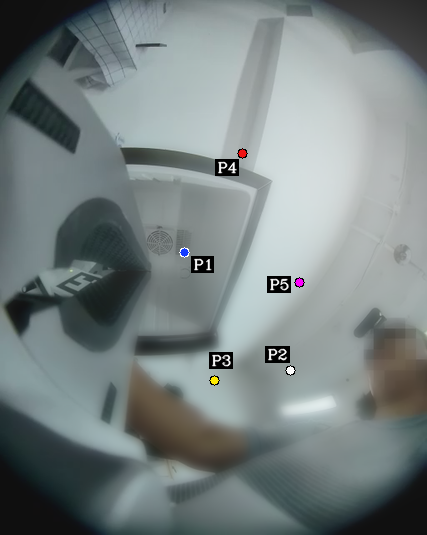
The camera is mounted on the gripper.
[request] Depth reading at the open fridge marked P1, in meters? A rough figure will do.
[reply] ~0.4 m
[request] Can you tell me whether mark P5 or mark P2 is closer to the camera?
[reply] mark P5
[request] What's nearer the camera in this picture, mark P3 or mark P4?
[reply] mark P4
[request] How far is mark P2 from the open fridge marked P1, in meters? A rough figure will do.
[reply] ~3.3 m
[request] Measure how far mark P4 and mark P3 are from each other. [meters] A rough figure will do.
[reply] ~4.3 m
